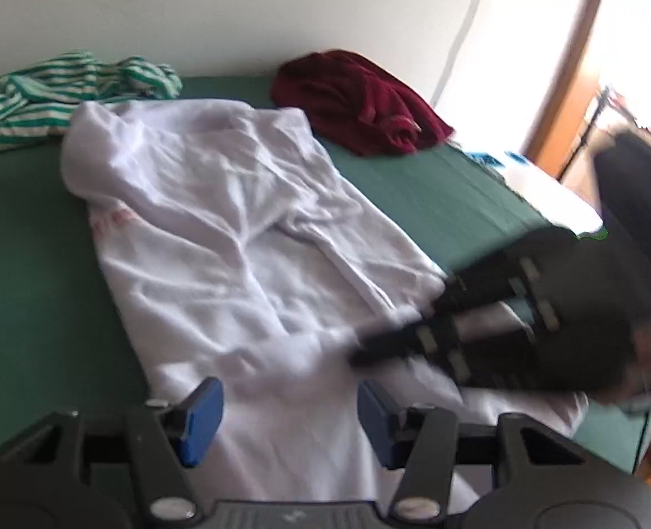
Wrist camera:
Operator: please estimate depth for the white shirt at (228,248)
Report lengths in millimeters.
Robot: 285mm
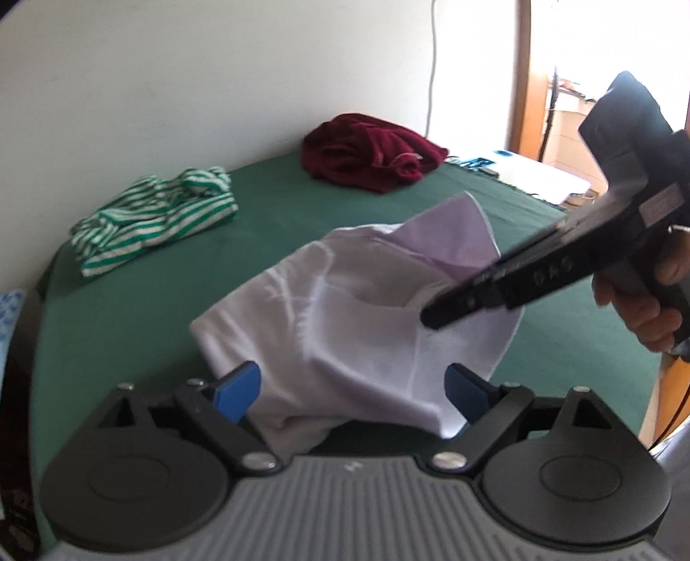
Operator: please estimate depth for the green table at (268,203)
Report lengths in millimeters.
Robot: 487mm
